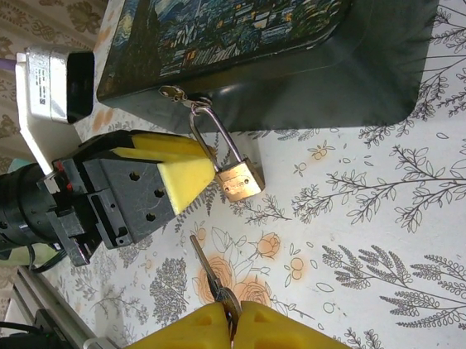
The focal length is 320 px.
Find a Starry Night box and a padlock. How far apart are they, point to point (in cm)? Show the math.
Starry Night box: pixel (276, 64), depth ≈ 14.1 cm
Padlock: pixel (239, 181), depth ≈ 23.1 cm
Gap in the image plane ≈ 4.9 cm
Depth gap = 23.1 − 14.1 = 9.0 cm
Straight-line distance = √(gap in the image plane² + depth gap²) = √(4.9² + 9.0²) = 10.2 cm
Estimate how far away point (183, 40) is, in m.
0.197
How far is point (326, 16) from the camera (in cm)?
11.9
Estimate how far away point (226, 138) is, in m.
0.223
